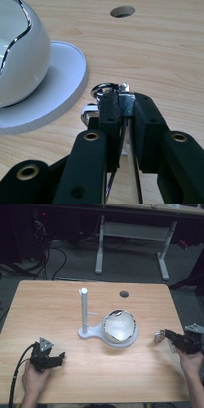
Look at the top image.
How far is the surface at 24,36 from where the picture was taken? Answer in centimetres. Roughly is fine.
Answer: It's roughly 17cm from the lens.
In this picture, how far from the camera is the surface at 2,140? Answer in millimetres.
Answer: Somewhere near 214mm.
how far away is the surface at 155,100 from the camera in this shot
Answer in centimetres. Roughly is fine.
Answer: It's roughly 21cm from the lens.
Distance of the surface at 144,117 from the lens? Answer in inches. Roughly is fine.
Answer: The surface at 144,117 sits about 3in away.
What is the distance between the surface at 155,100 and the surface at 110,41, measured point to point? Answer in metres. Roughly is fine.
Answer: About 0.14m, straight-line.
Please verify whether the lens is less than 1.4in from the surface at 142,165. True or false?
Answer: False
